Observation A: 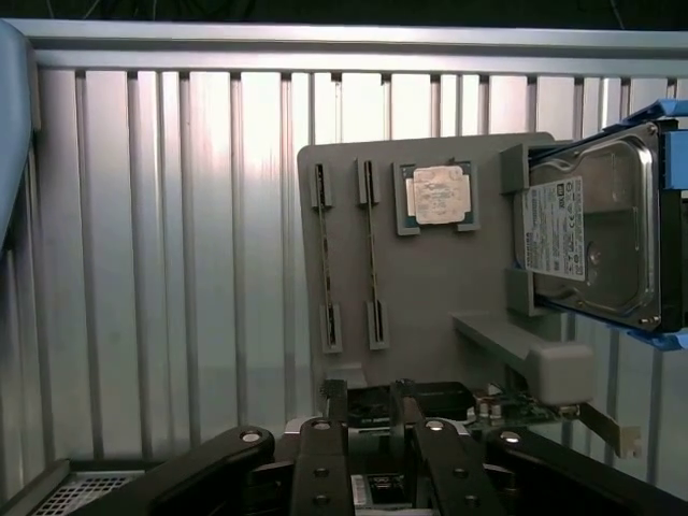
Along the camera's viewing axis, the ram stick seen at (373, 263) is 330 mm out.
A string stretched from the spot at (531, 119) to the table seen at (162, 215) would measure 309 mm.
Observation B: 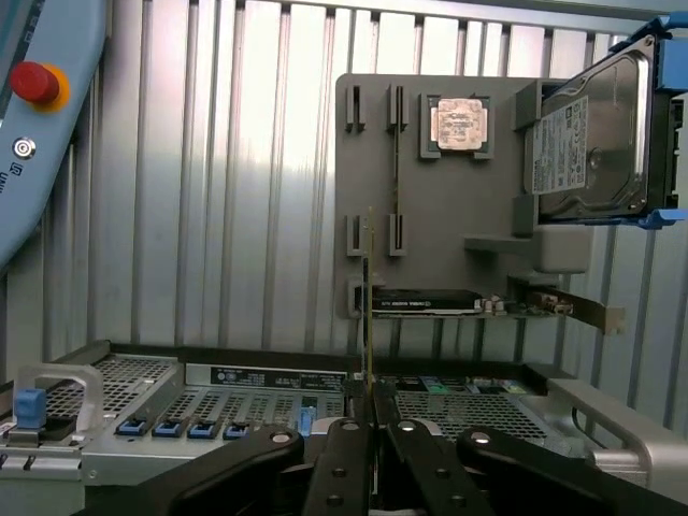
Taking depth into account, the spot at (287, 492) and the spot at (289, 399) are 267 mm apart.
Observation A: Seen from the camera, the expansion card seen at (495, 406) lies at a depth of 282 mm.
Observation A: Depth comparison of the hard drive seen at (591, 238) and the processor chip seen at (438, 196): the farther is the processor chip.
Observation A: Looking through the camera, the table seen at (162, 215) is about 336 mm away.
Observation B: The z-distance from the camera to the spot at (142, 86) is 369 mm.
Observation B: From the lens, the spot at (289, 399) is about 354 mm away.
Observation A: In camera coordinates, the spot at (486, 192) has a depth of 338 mm.
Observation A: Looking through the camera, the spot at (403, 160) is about 330 mm away.
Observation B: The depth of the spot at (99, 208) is 373 mm.
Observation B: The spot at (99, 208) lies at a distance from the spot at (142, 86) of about 114 mm.
